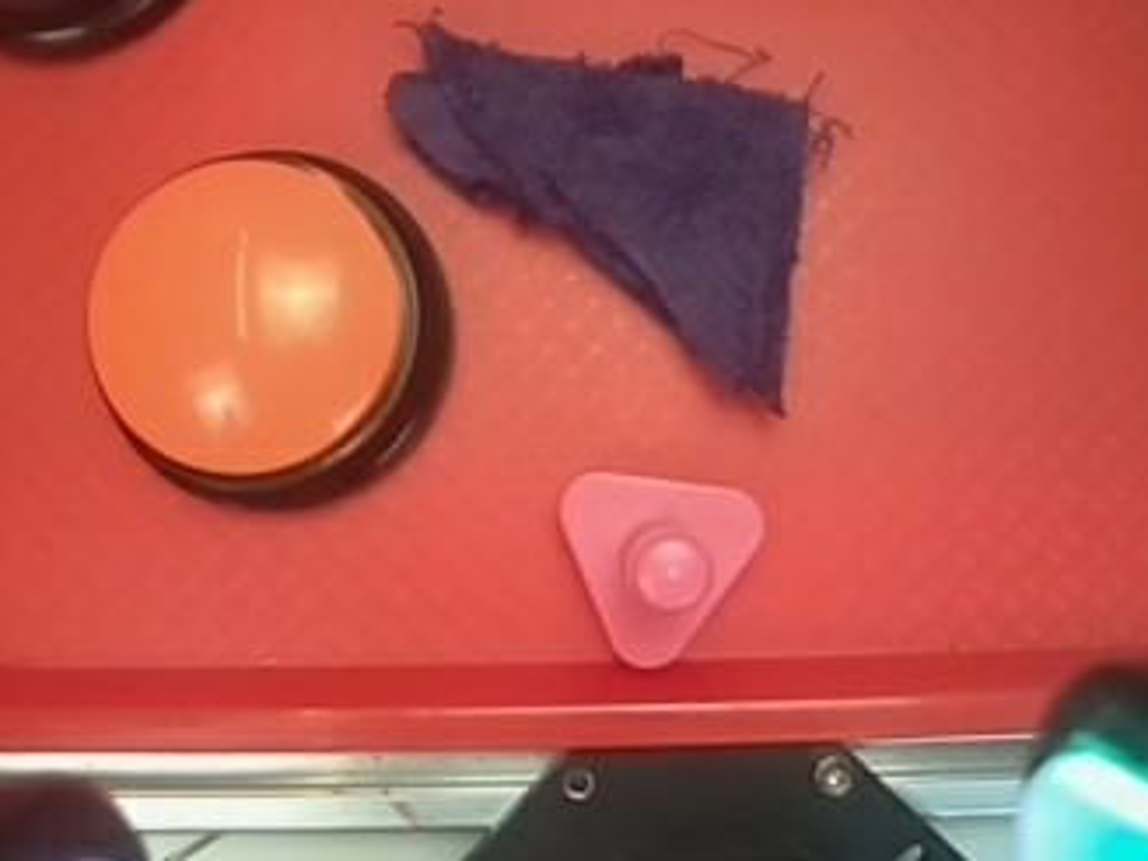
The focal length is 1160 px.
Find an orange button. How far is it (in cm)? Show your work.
Location: (257, 316)
Opposite edges: (166, 187), (369, 471)
Apparent span = √((369 − 166)² + (471 − 187)²) = 349 px
True span ≈ 7.8 cm
Distance = focal length × true span ÷ apparent span = 1160 × 7.8 ÷ 349 = 25.9 cm
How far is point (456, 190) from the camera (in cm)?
28.7
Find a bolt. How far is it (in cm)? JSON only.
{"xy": [659, 565], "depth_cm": 27.0}
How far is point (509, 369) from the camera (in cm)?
28.5
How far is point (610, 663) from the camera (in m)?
0.281
